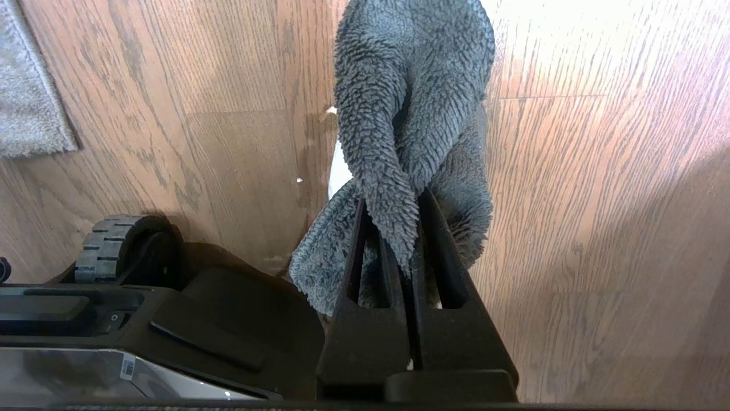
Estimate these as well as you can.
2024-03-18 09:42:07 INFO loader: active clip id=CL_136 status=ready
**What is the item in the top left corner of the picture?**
a light grey cloth

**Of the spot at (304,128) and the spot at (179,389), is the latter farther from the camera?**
no

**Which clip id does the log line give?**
The clip id in the log line is CL_136.

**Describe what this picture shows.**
A black gripper holds a fluffy grey cloth above a wood-grain floor, with a black wheeled device at the lower left and another light cloth at the upper left.

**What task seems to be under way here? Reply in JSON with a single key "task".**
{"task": "picking up or moving a fluffy grey cloth with a gripper"}

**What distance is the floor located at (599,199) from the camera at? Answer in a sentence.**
The floor located at (599,199) appears at a camera distance of 52cm.

